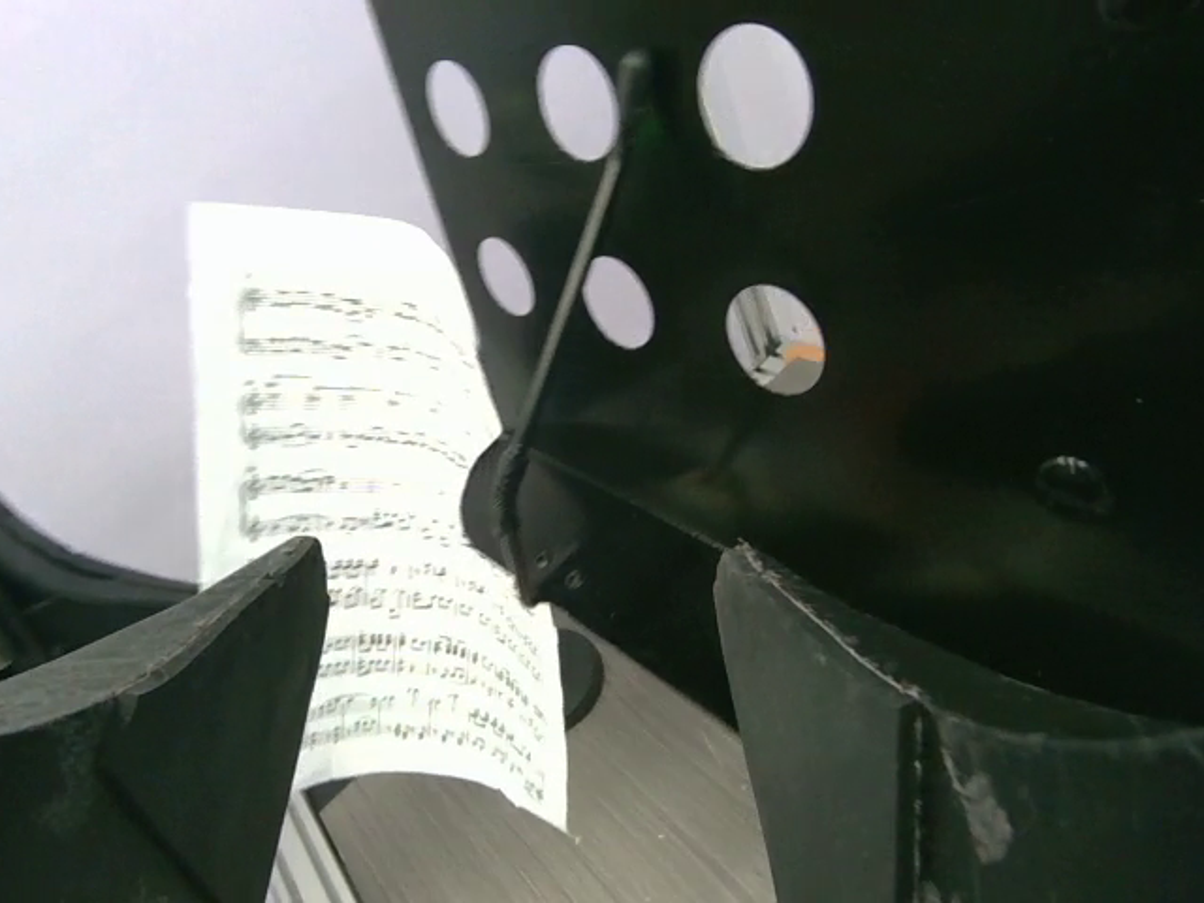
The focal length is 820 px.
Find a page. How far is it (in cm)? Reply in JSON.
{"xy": [348, 424], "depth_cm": 36.7}
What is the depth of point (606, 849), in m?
0.629
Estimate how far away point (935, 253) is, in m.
0.114
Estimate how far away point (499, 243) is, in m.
0.208
